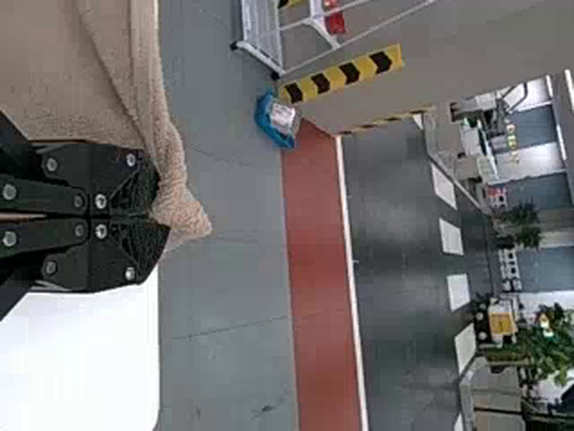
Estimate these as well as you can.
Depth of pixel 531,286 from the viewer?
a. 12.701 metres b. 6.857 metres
a
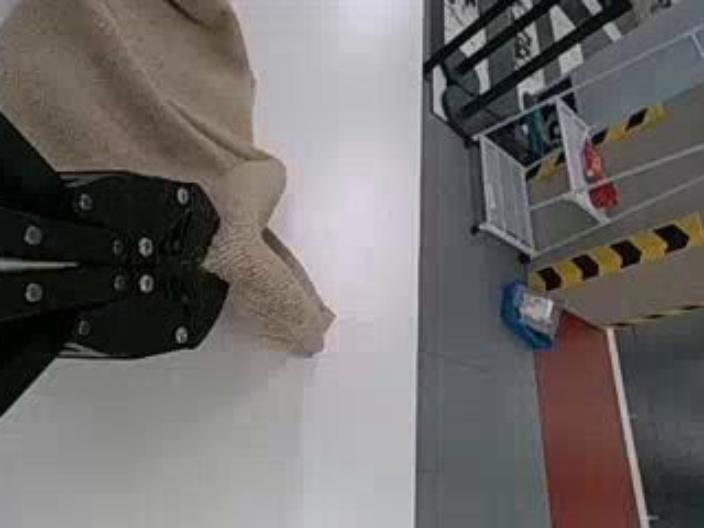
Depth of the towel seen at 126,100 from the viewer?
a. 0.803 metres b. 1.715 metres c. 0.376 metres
c
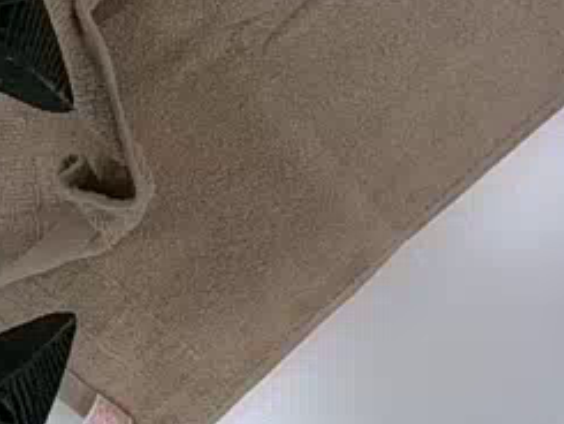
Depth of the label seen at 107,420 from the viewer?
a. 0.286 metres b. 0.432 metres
a
